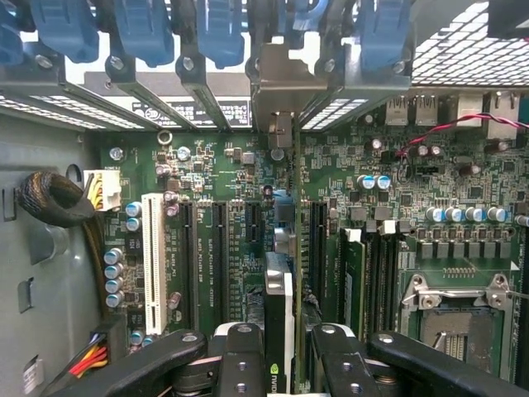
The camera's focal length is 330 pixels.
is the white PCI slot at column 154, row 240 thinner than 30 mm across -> Yes.
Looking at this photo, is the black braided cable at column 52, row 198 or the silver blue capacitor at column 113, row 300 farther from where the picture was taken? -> The silver blue capacitor.
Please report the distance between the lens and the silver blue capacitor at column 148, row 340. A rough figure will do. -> 206 mm.
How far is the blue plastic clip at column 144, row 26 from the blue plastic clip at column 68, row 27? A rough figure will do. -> 19 mm.
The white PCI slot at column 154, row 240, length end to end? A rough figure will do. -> 86 mm.
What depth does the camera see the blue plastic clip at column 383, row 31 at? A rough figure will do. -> 82 mm.
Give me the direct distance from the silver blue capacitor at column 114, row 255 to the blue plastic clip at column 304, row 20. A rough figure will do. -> 176 mm.
